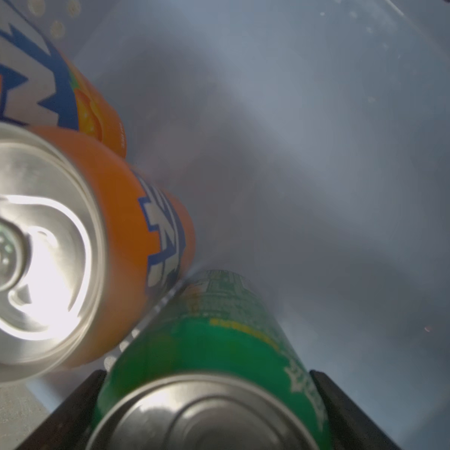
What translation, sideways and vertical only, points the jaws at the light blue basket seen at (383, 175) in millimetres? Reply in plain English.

106 mm to the right and 51 mm up in the gripper frame.

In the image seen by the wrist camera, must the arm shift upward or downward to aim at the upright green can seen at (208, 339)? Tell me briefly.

Up, in its own frame.

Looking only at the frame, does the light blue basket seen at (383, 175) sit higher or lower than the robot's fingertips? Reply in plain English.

The light blue basket seen at (383, 175) is higher in the frame.

